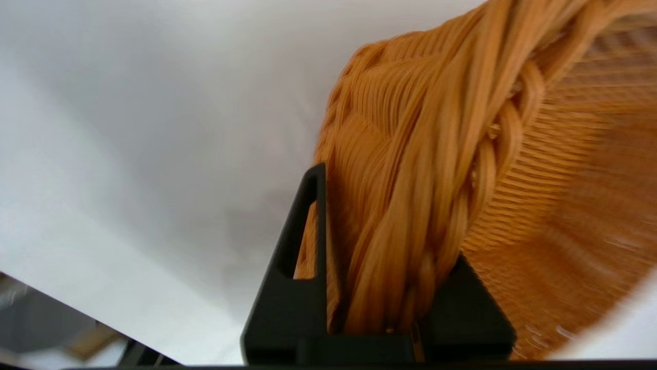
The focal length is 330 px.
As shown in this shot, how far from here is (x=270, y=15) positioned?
161mm

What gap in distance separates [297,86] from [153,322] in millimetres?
176

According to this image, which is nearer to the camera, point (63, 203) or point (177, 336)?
point (63, 203)

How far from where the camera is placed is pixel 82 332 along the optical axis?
0.197 m

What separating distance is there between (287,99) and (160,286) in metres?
0.138

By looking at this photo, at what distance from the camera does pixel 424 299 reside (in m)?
0.072

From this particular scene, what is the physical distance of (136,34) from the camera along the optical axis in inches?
5.67

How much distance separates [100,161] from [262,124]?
3.20 inches

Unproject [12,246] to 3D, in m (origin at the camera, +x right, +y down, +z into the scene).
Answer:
(-0.159, 0.028, 0.163)

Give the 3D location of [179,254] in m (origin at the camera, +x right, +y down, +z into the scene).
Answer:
(-0.093, 0.039, 0.199)

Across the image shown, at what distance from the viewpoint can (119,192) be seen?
0.170 metres

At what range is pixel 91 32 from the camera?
0.453ft

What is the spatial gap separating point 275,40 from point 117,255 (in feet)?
0.480

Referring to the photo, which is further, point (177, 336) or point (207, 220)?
point (177, 336)

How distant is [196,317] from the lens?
0.738 ft

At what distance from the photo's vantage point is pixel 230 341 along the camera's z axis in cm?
24.7

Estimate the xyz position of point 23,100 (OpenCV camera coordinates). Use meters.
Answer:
(-0.132, -0.038, 0.140)

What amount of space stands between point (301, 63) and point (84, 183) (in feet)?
0.409

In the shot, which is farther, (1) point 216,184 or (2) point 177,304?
(2) point 177,304

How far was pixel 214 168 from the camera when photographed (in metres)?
0.184

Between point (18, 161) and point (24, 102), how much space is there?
0.028m
